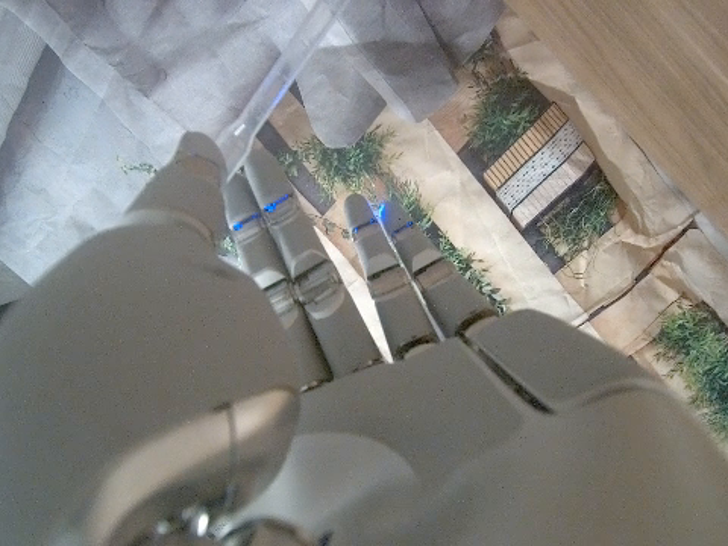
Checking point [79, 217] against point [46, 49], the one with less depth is point [46, 49].
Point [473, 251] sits 485 mm from the camera.
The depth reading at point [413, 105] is 448 mm.
